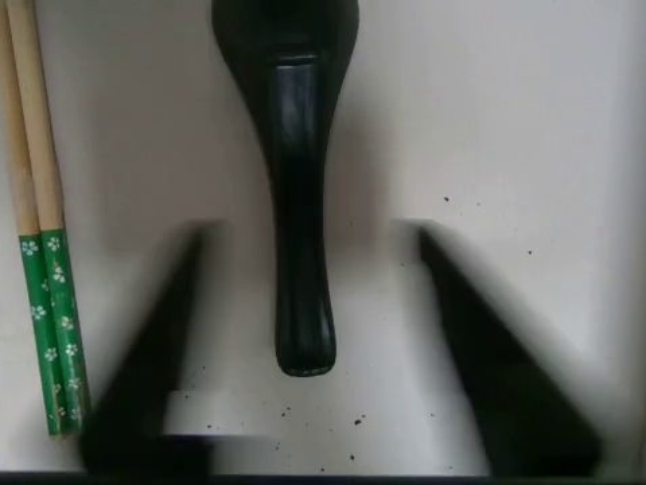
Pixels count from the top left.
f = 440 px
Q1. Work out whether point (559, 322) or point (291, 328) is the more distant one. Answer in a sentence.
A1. Looking at point (559, 322) and point (291, 328), the one further back is point (559, 322).

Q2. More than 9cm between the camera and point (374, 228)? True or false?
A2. True.

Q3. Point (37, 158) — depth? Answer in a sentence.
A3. Point (37, 158) sits 12.8cm from the camera.

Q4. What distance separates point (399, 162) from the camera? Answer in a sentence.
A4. In this image, the depth of point (399, 162) is roughly 14.7cm.

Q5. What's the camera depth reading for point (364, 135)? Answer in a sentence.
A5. The photo places point (364, 135) at a depth of 14.4cm.

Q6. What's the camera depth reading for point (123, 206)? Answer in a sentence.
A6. Along the camera's viewing axis, point (123, 206) is 13.7cm out.

